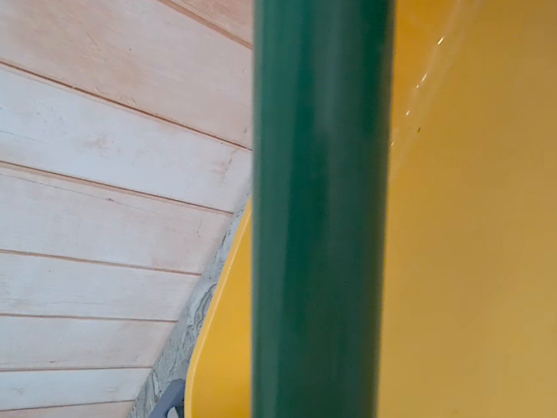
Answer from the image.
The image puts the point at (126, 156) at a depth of 355 millimetres.
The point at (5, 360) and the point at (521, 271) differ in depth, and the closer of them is the point at (521, 271).
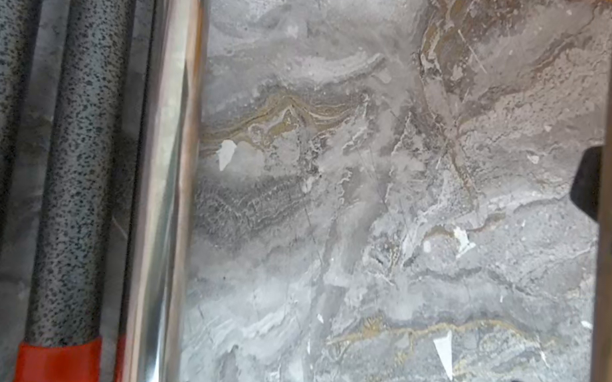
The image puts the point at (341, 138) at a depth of 206 millimetres.
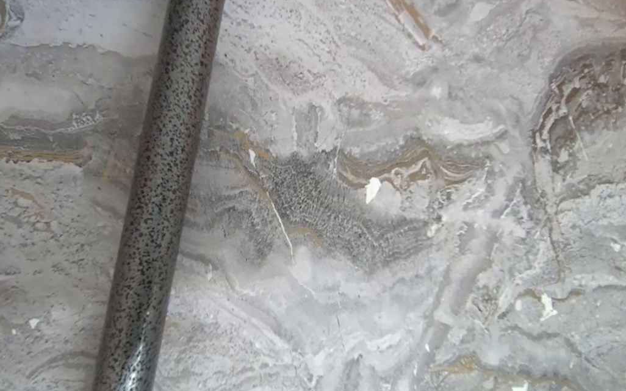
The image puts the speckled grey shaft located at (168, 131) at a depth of 149 millimetres.
